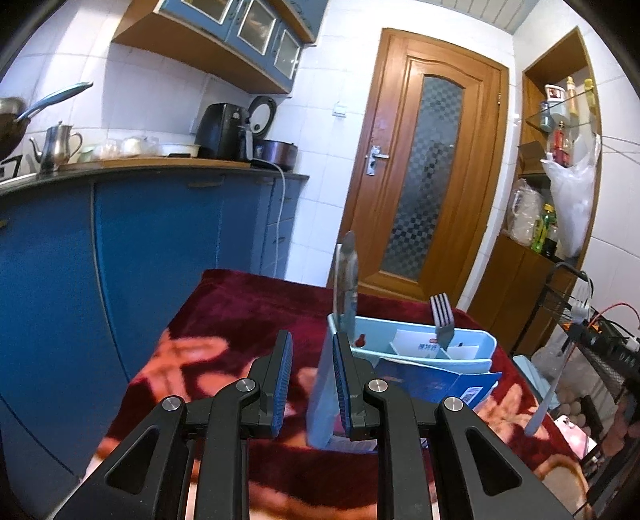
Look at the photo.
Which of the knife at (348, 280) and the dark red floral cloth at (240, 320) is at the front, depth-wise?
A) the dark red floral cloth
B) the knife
B
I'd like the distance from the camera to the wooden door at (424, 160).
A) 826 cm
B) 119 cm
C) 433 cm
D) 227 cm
B
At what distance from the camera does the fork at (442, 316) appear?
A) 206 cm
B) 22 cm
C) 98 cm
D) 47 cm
B
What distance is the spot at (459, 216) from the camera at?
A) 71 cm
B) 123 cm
B
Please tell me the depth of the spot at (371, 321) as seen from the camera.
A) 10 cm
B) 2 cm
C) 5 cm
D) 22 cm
D
